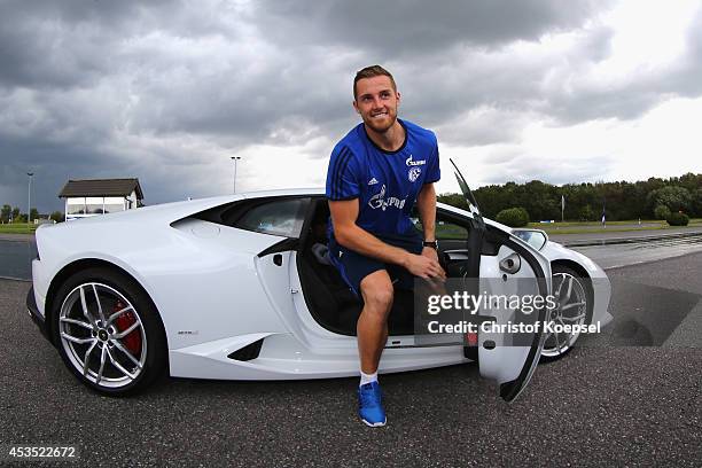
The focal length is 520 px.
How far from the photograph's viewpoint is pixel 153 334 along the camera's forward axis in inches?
103

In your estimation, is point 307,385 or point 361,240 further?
point 307,385

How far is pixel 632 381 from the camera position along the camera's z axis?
2961 millimetres

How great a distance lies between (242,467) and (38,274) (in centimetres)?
180

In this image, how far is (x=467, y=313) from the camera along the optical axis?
244 centimetres

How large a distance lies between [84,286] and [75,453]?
3.04 ft

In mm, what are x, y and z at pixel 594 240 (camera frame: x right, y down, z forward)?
(7945, 206, 16891)

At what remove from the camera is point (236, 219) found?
2855 mm

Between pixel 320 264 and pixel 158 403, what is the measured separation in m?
1.10

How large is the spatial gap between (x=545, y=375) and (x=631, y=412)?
56cm

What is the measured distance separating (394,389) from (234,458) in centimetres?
101

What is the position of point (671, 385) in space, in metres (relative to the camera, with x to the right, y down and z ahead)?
(1.79, 0.85, 2.89)

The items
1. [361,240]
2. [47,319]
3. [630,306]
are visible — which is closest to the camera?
[361,240]

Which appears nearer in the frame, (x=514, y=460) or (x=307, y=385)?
(x=514, y=460)

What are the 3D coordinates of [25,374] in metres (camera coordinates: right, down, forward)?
(-1.93, 0.83, 3.07)

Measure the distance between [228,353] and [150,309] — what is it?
0.46 metres

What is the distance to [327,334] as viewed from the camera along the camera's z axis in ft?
8.90

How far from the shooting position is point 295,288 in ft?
8.84

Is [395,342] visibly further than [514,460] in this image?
Yes

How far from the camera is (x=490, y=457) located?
2094 millimetres

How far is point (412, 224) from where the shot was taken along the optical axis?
9.60 ft

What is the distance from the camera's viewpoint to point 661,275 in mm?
7461

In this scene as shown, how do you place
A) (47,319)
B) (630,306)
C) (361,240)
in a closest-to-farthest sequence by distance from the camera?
1. (361,240)
2. (47,319)
3. (630,306)
